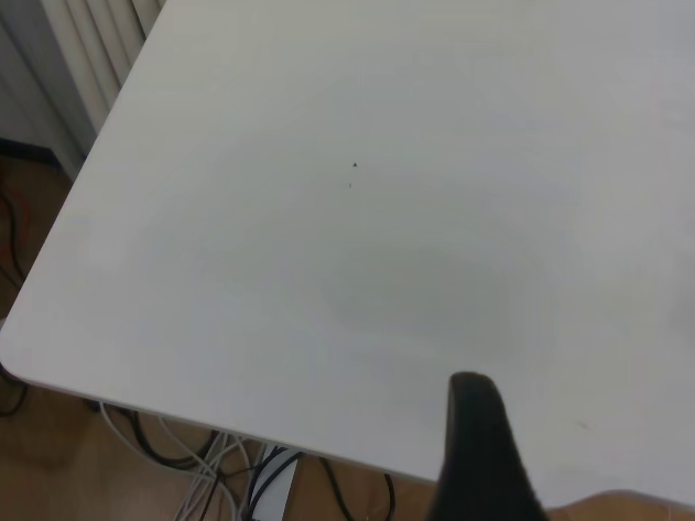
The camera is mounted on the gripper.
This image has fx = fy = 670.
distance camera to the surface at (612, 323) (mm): 503
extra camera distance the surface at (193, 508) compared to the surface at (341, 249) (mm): 891
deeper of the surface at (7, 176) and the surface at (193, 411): surface at (7, 176)
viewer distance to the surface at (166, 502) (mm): 1440
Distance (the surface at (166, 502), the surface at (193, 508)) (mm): 59
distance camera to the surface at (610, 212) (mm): 548
